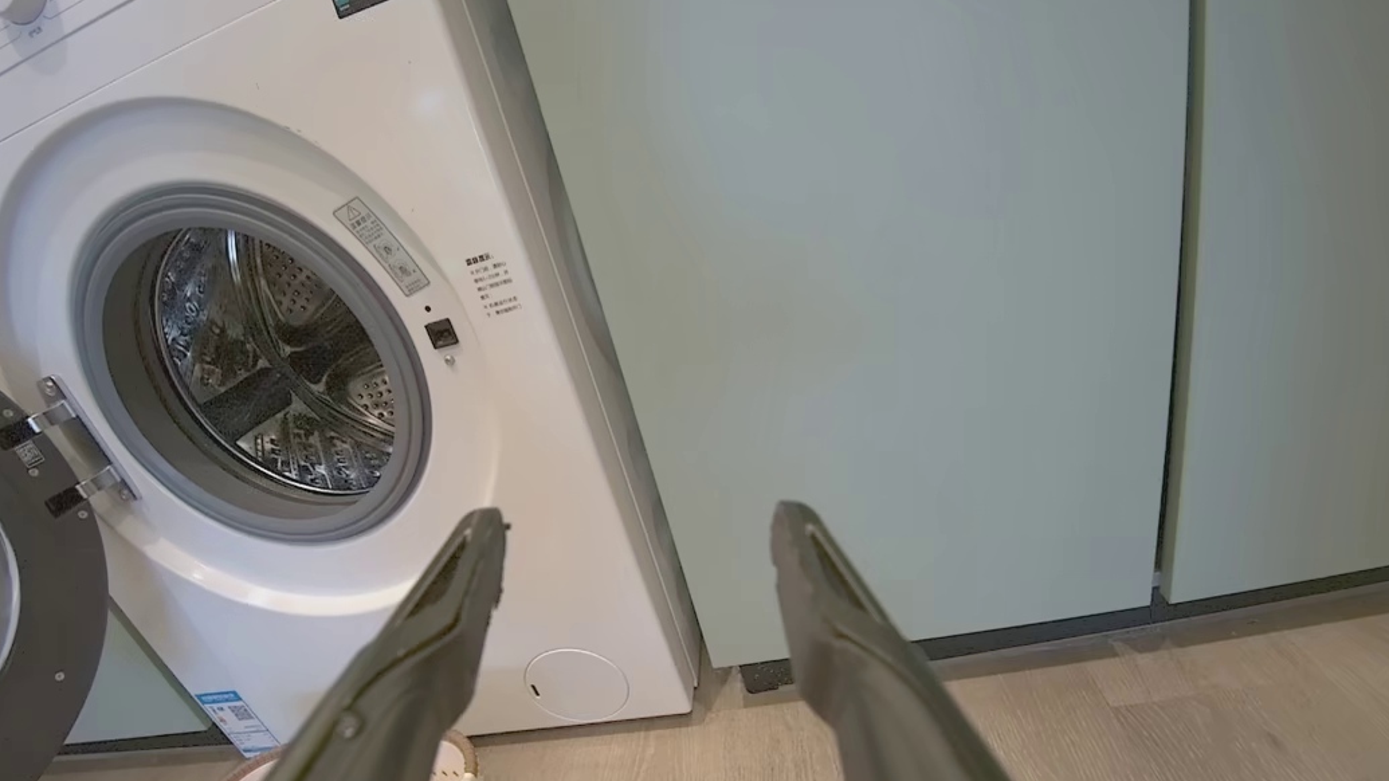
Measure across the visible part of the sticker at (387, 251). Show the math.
Actual span ~ 8.2 cm
Endpoints: (346, 204), (420, 288)
Span in the image = sqrt((420 - 346)**2 + (288 - 204)**2) = 112 px
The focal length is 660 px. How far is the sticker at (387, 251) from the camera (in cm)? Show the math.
Distance = focal length * actual span / span in the image = 660 * 8.2 / 112 = 48.3 cm
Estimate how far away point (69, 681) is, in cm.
58.9
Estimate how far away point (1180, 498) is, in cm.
54.1
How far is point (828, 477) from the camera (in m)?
0.555
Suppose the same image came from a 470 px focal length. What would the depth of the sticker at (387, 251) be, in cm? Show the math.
Distance = focal length * actual span / span in the image = 470 * 8.2 / 112 = 34.4 cm
